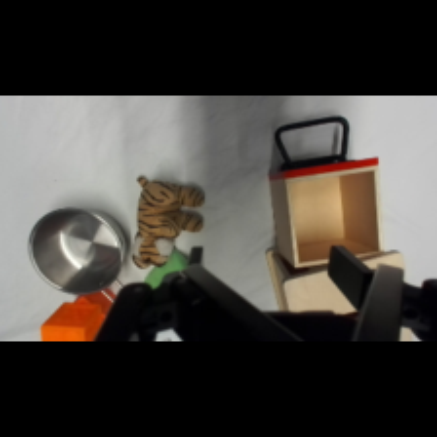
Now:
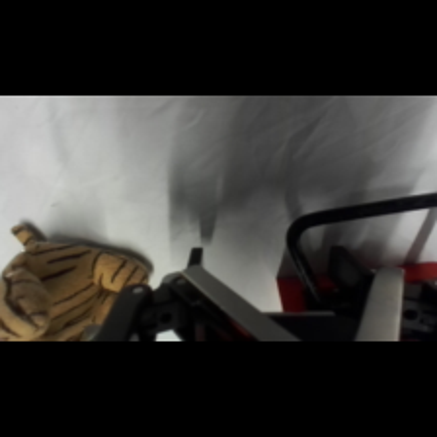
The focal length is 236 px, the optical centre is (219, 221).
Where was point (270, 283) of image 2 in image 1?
[263, 199]
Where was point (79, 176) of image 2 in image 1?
[171, 149]
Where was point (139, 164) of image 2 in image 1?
[200, 142]
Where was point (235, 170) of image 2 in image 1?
[242, 141]
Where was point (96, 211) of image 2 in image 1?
[178, 166]
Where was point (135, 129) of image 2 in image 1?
[199, 126]
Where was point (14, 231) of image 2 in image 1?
[138, 179]
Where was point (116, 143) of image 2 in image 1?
[190, 133]
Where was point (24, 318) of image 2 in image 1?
[170, 190]
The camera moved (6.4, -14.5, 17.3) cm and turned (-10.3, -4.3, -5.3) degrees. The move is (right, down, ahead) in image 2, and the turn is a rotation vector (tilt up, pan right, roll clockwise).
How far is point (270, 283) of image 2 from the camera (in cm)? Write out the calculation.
Same point in image 1: (263, 199)
Lens distortion: small
Corrected for the turn = (263, 199) rotated by (10.3, 4.3, 5.3) degrees = (287, 160)
Disparity in y = 160 - 283 = -123 px
Pixels from centre = 160 - 221 = -61 px
Depth = (focal length * move down - pixels from centre * move ahead) / disparity = (236 * (-14.5) - (-61) * 17.3) / (-123) = (-3422 - (-1055.3)) / (-123) = -2366.7 / (-123) = 19.2 cm
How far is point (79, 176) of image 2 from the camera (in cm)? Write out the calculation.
Same point in image 1: (171, 149)
Lens distortion: small
Corrected for the turn = (171, 149) rotated by (10.3, 4.3, 5.3) degrees = (196, 97)
Disparity in x = 196 - 79 = 117 px
Pixels from centre = 196 - 219 = -23 px
Depth = (focal length * move right - pixels from centre * move ahead) / disparity = (236 * 6.4 - (-23) * 17.3) / 117 = (1510.4 - (-397.9)) / 117 = 1908.3 / 117 = 16.3 cm
